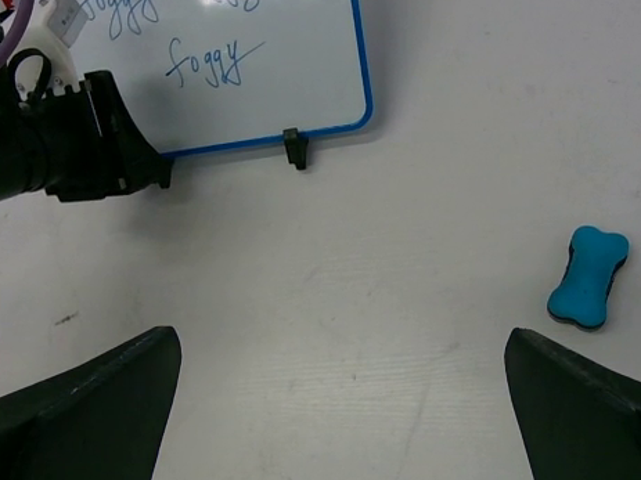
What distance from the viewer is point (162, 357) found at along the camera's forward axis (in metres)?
0.14

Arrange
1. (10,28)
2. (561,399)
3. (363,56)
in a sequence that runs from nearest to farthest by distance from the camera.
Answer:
(561,399), (10,28), (363,56)

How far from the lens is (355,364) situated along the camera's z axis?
1.391 feet

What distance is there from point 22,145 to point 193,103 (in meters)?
0.17

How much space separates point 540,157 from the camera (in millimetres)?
438

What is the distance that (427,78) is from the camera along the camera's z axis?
504mm

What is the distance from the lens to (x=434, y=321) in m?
0.42

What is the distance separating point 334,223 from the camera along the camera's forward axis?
1.570 feet

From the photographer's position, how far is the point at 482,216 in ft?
1.43

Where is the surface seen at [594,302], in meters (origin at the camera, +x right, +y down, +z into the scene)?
(0.188, 0.043, 0.363)

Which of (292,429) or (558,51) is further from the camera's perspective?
(558,51)

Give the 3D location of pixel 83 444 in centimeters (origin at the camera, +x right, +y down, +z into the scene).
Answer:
(-4.2, 3.7, 9.7)

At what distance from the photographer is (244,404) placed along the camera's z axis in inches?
17.40

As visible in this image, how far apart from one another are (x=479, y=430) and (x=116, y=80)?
17.68 inches

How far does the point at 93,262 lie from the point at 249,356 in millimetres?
208

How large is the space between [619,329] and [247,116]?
354 millimetres

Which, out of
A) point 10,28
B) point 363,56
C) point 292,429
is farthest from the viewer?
point 363,56

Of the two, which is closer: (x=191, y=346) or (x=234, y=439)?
(x=234, y=439)

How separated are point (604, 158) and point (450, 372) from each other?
0.21 m

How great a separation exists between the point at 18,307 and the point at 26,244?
0.236 ft

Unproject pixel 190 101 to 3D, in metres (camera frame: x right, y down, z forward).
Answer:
(-0.121, -0.129, 0.517)

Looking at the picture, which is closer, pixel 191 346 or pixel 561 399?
pixel 561 399

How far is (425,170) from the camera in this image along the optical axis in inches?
18.42
